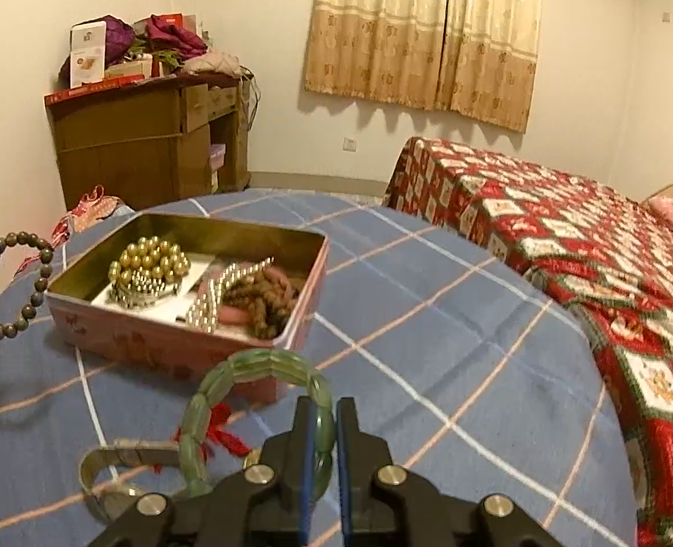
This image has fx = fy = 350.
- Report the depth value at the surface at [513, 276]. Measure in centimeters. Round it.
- about 36 cm
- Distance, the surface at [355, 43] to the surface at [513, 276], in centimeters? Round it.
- about 208 cm
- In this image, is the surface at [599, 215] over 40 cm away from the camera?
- yes
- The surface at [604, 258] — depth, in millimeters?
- about 477 mm
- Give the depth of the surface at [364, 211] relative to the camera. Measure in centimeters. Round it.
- about 47 cm
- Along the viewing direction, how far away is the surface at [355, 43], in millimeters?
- about 1849 mm
